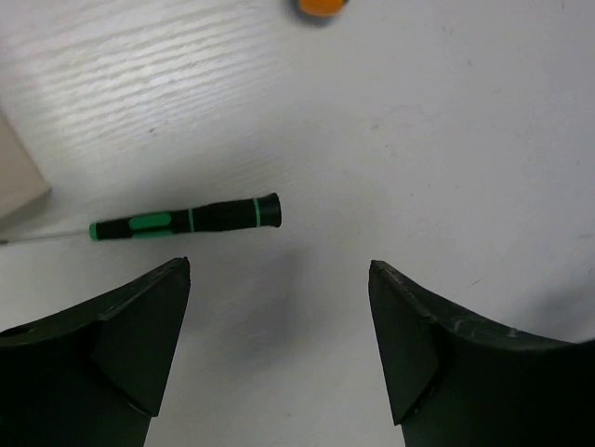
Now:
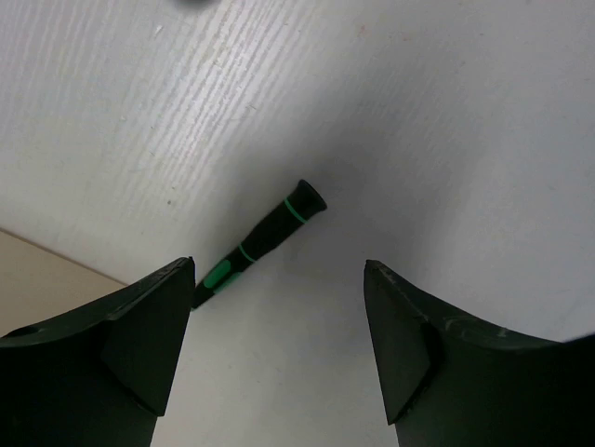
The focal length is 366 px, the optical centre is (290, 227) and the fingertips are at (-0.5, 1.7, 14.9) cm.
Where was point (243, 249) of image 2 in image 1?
[191, 214]
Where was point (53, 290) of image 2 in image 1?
out of view
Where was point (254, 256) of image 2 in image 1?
[197, 226]
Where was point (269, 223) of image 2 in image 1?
[228, 209]
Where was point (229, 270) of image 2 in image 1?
[164, 224]
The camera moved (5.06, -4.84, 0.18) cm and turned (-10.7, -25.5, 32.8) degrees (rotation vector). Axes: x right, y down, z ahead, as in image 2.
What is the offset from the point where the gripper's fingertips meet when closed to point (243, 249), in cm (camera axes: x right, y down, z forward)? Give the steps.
Same point in image 1: (191, 214)
Lens distortion: small
Without the rotation = (191, 214) rotated by (10.7, 25.5, -32.8) degrees = (337, 158)
Shift in x = 337 - 243 = 94 px
Pixels from centre = 337 - 290 = 47 px
Depth = (focal length * move right - pixels from centre * move ahead) / shift = (366 * 5.06 - 47 * 0.18) / 94 = (1851.96 - 8.46) / 94 = 1843.5 / 94 = 19.6 cm
Right of the camera = (x - centre x) * depth / focal length = (243 - 290) * 19.6 / 366 = -2.5 cm
Down from the camera = (y - centre y) * depth / focal length = (249 - 227) * 19.6 / 366 = 1.2 cm
Offset = (right, down, depth) - fingertips = (-2.5, 1.2, 19.6) - (-0.5, 1.7, 14.9) = (-2.0, -0.5, 4.7) cm
Would the fingertips close on that exact spot? no
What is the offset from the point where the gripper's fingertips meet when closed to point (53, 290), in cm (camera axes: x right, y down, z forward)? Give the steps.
Same point in image 1: out of view, so can't triangulate
Depth by eye ≈ 20.5 cm
Right of the camera ≈ -13.5 cm
Down from the camera ≈ 3.6 cm
Offset = (right, down, depth) - fingertips = (-13.5, 3.6, 20.5) - (-0.5, 1.7, 14.9) = (-13.0, 1.9, 5.6) cm
Would the fingertips close on that exact spot? no
